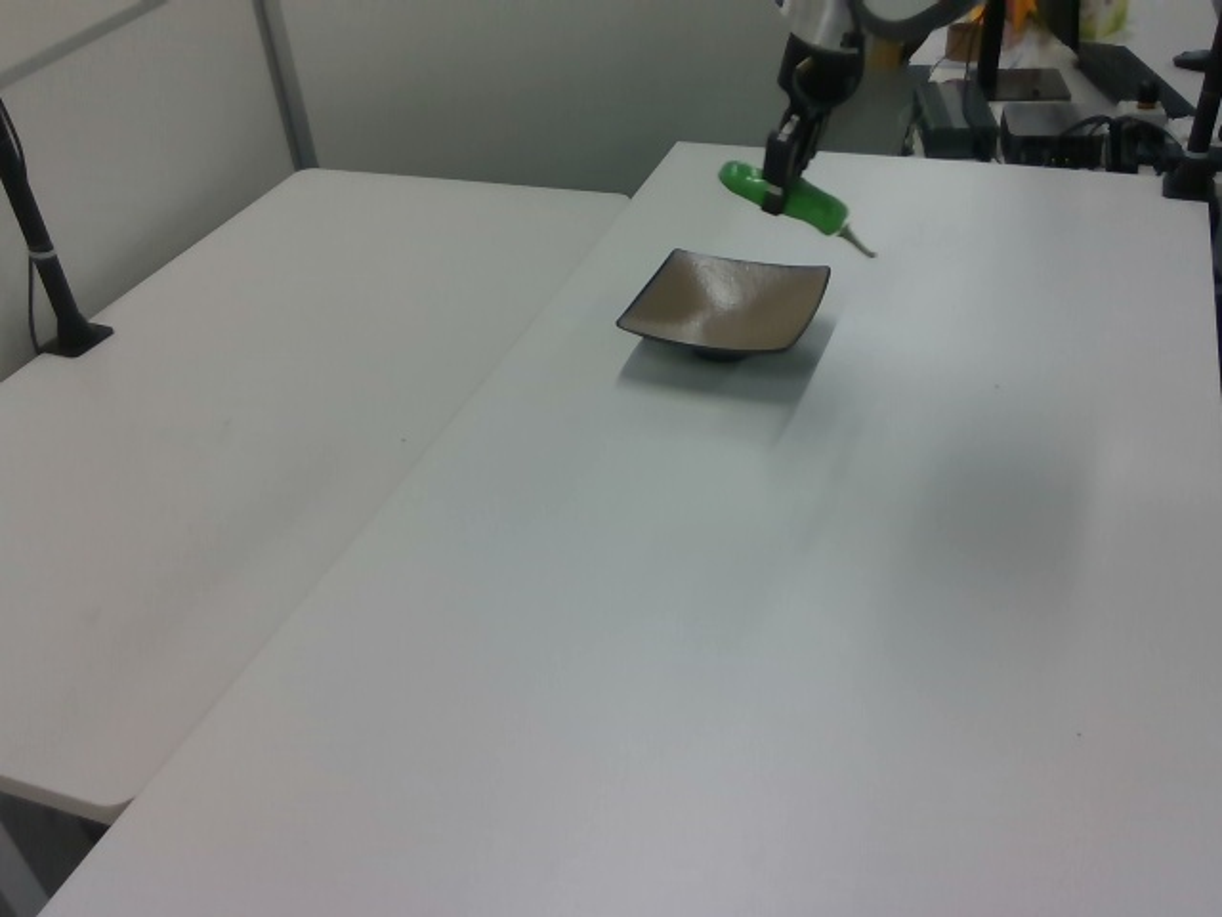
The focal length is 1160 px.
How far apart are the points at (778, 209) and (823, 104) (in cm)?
12.5
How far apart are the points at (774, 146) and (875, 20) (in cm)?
19.3
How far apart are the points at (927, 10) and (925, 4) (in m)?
0.005
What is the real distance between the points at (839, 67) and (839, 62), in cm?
0.5
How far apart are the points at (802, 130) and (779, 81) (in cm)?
5.3
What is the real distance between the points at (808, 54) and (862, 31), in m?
0.05
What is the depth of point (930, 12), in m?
0.94
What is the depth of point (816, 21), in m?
1.08
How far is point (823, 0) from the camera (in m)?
1.07
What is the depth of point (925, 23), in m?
0.95
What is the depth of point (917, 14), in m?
0.95
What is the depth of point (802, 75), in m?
1.12
